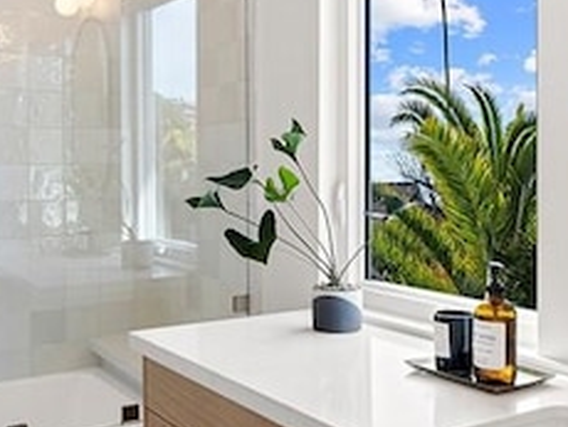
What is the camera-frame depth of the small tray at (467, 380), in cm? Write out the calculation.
Edges: (407, 363), (553, 376)
Physical span across the line of sight ≈ 28.4 cm
Span in pixels = √((553 - 407)² + (376 - 363)²) = 147 px
Focal length ≈ 780 px
Distance from the camera = focal length × physical span / span in pixels = 780 × 28.4 / 147 = 150.7 cm
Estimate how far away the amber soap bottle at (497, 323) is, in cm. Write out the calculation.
Edges: (494, 261), (494, 385)
Physical span across the line of sight ≈ 23.5 cm
Span in pixels = 385 - 261 = 124 px
Distance from the camera = focal length × physical span / span in pixels = 780 × 23.5 / 124 = 147.8 cm
